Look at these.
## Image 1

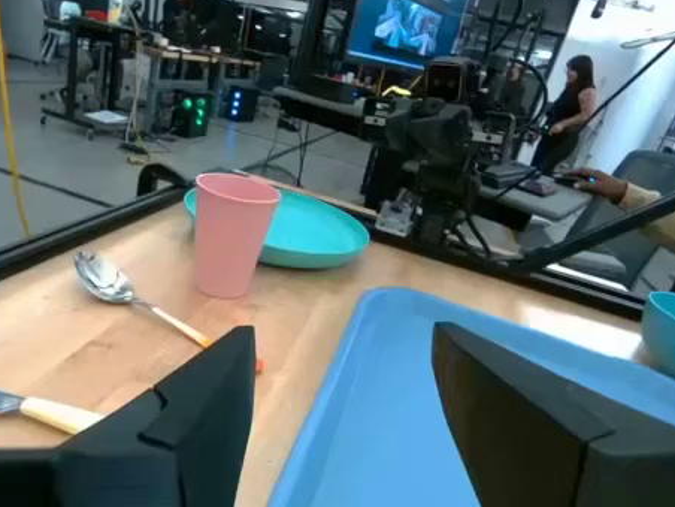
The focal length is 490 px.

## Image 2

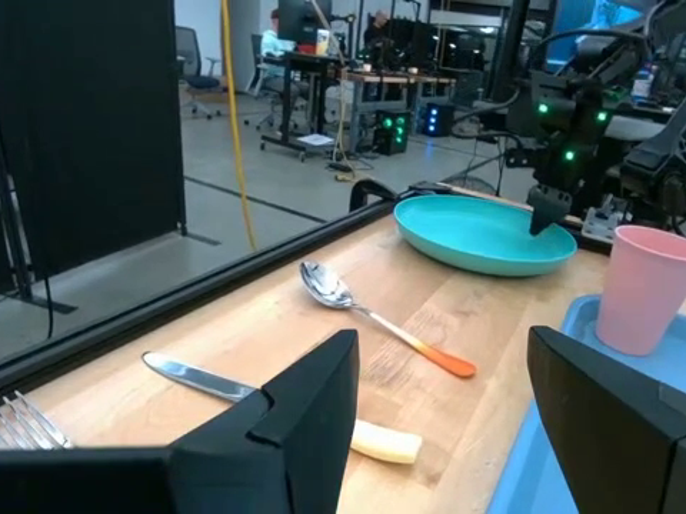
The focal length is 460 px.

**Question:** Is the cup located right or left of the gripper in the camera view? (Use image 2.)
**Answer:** right

